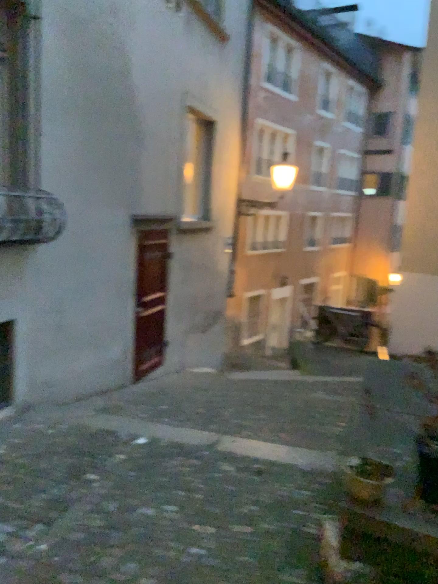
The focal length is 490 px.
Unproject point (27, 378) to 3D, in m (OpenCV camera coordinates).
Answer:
(-1.67, 0.82, 4.28)

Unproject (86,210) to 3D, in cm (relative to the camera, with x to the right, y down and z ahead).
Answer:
(-122, -70, 453)

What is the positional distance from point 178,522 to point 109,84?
3762 mm

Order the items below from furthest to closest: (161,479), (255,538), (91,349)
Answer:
1. (91,349)
2. (161,479)
3. (255,538)

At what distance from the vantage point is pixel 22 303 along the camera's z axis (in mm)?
4188

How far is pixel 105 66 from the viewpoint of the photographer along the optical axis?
442 cm

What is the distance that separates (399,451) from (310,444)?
2130 mm

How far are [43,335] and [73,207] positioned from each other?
3.85 ft

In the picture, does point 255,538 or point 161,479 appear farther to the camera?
point 161,479

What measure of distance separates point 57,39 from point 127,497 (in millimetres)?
3455

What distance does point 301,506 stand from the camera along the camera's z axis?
278 cm

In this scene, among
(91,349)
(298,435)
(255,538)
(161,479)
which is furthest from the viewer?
(91,349)

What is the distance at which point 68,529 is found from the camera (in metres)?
2.34

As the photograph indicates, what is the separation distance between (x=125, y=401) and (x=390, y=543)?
10.9ft

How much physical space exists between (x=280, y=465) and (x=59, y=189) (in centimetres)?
287

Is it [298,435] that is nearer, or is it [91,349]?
[298,435]

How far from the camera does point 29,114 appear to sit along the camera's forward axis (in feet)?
12.8

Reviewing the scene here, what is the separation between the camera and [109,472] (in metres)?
3.07

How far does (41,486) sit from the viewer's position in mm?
2777

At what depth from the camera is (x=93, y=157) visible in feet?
14.7

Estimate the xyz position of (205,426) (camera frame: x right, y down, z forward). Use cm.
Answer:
(-12, 128, 444)

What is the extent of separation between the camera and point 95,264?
4.79 meters
